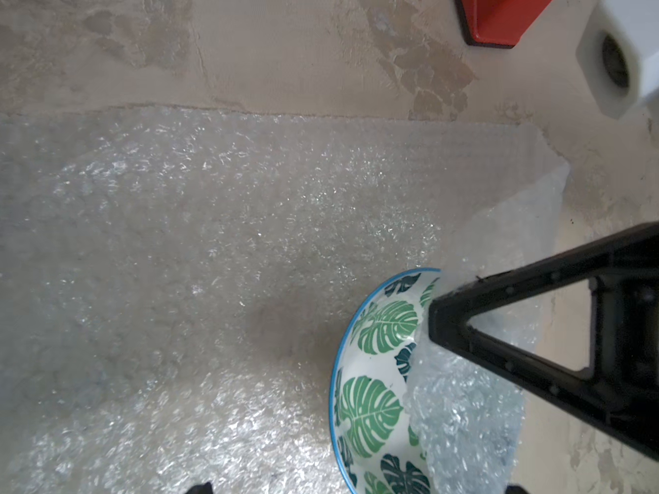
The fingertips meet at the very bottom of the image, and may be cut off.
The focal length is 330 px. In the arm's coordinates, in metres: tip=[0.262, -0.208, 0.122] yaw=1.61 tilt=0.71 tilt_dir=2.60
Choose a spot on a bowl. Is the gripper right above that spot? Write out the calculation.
Bowl: at (372, 409)
Going straight down, the gripper lands at: (283, 401)
Offset right in the picture ≈ 0.051 m
Offset up in the picture ≈ -0.007 m
Picture right, in the arm's axes = (cos(yaw), sin(yaw)) = (cos(1.61), sin(1.61)) = (-0.039, 0.999)
Picture up, in the arm's axes = (-sin(yaw), cos(yaw)) = (-0.999, -0.039)
Move = offset right × picture right + offset up × picture up = 0.051 × (-0.039, 0.999) + (-0.007) × (-0.999, -0.039) = (0.005, 0.051) m
Target = tip + move = (0.262, -0.208) + (0.005, 0.051) = (0.267, -0.157) m
Distance to move = √(0.005² + 0.051²) = 0.051 m
Lined up (within 0.02 m)? 0.051 ≥ 0.02, so no
